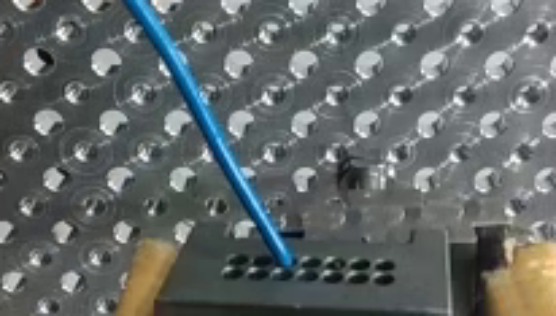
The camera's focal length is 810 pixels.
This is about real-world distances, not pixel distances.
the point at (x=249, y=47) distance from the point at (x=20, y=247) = 107 mm
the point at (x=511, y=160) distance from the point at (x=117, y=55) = 130 mm
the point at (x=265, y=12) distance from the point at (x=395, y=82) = 46 mm
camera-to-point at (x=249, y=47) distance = 248 mm
